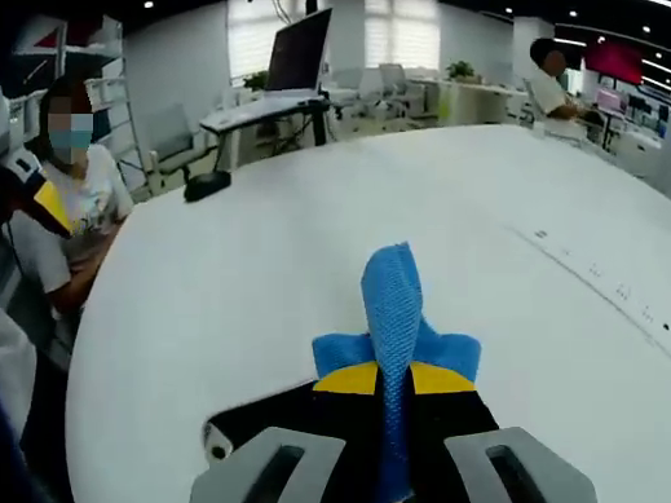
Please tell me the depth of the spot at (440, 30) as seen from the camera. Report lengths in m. It's roughly 3.605 metres from the lens.
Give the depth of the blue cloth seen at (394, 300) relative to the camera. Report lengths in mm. 124 millimetres or so.
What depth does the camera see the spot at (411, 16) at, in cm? It's about 340.4 centimetres away.
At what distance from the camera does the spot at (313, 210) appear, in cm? Depth: 36.2 centimetres.
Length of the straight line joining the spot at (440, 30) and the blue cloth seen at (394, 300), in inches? roughly 226.0 inches
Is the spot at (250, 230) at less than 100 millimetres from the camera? No
